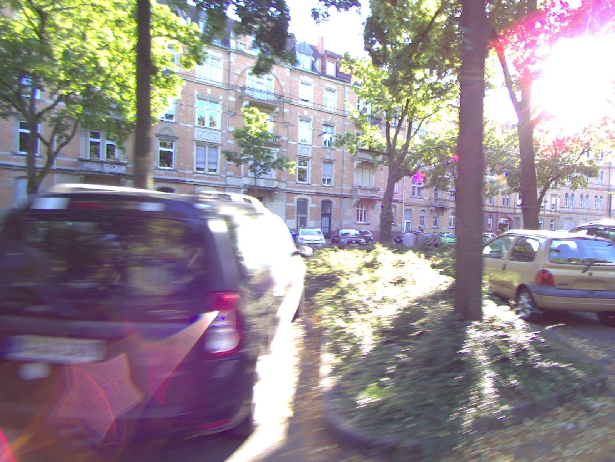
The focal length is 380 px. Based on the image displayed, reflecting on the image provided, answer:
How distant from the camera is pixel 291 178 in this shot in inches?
1491

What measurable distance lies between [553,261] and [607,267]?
0.85 m

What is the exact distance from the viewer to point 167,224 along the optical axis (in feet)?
7.07

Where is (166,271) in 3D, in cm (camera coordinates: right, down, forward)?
(-84, 23, 233)

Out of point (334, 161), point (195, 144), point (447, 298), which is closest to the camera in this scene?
point (447, 298)

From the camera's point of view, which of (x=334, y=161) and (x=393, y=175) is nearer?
(x=393, y=175)

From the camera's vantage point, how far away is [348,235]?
2292 cm

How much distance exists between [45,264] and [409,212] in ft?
151

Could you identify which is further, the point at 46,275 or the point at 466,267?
the point at 466,267

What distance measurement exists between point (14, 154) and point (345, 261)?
96.1ft

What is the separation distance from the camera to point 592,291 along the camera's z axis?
18.0ft

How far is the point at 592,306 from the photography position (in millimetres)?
5544

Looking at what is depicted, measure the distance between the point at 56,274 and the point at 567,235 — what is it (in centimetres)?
652

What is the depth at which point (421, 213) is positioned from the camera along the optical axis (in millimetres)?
47446

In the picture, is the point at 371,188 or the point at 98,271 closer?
the point at 98,271

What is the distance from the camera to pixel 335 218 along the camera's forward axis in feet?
133

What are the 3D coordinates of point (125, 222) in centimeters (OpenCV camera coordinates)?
(-98, -4, 213)

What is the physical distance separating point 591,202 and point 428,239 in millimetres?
56672

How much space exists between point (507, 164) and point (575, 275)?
88.5ft

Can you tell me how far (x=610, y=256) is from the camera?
549cm

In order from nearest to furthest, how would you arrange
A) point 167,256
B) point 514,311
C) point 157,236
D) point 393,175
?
point 157,236, point 167,256, point 514,311, point 393,175

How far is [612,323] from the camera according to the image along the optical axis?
5.81m

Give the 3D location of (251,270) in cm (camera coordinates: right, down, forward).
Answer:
(-40, 27, 274)
